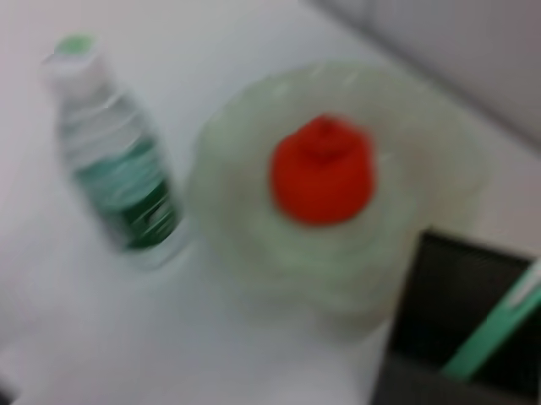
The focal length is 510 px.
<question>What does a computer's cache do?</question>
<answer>It keeps often-used data close at hand so it can be fetched faster.</answer>
<question>Less than 70 centimetres from the camera: is that where the spot at [13, 203] is? Yes or no?</question>
<answer>yes</answer>
<question>For this image, is the camera closer to the spot at [110, 239] or not, when compared with the spot at [24, 54]? Yes or no?</question>
<answer>yes</answer>
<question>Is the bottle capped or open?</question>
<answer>capped</answer>
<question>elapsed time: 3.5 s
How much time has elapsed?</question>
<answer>3.5 s</answer>
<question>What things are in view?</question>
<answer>a bottle, a pale bowl, a red object, a black and green object at the edge</answer>
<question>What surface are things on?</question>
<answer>They are on a plain white surface.</answer>
